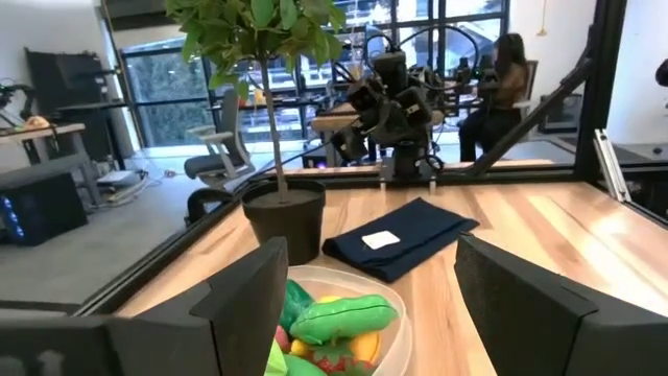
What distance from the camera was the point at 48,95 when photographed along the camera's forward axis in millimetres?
3430

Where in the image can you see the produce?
(344, 313)

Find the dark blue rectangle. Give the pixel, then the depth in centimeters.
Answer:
(418,225), 54.9 centimeters

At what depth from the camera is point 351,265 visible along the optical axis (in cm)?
46.4

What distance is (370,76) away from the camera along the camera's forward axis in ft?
1.89

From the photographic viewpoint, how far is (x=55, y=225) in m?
2.87

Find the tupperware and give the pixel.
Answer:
(403, 319)

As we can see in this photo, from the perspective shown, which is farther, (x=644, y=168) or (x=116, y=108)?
(x=116, y=108)

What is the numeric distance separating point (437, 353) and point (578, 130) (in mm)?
620

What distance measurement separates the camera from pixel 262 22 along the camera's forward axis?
1.160 feet

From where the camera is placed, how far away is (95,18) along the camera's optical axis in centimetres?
407.0

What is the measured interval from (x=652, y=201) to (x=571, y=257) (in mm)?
414

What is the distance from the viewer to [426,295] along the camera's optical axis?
1.287 ft

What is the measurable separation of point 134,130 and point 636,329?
546.1 cm

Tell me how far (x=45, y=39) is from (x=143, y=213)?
2320 mm

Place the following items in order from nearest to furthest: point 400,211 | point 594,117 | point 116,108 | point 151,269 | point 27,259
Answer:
point 151,269 → point 400,211 → point 594,117 → point 27,259 → point 116,108

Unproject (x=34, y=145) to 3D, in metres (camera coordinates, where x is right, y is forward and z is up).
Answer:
(-2.740, 3.031, 0.414)

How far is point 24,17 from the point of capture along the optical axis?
3.51 metres

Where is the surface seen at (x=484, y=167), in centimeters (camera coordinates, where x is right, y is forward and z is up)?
(31.7, 72.6, 5.1)

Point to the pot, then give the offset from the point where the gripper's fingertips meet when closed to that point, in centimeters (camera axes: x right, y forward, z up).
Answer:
(284,215), offset (-7.8, 32.3, -1.2)

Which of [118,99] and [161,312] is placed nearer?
[161,312]
